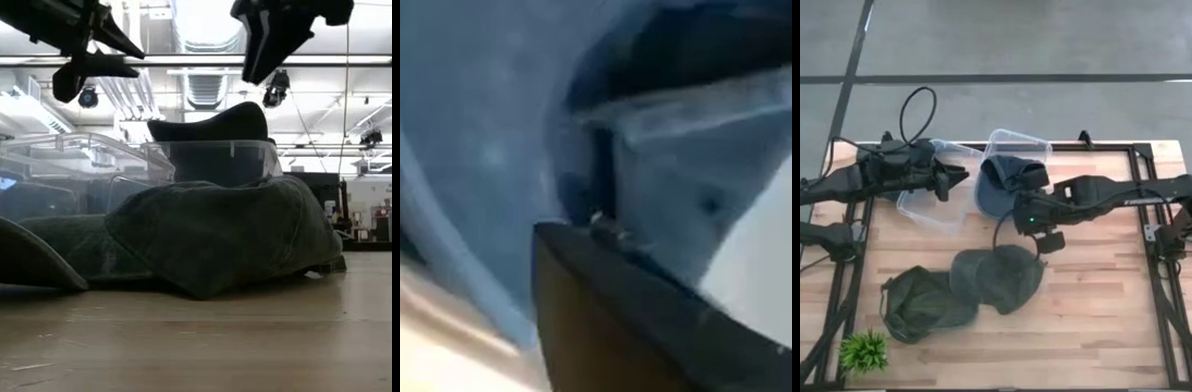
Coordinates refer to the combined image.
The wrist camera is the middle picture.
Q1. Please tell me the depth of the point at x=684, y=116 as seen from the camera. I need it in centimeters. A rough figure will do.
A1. I'd estimate 21 cm.

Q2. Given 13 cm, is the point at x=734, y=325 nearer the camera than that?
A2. Yes

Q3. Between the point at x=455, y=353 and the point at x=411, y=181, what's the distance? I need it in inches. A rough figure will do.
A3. Roughly 10 in in a straight line.

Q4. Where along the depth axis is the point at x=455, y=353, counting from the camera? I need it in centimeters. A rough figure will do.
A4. The point at x=455, y=353 sits about 38 cm away.

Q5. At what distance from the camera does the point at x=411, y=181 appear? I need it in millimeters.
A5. Maybe 143 mm.

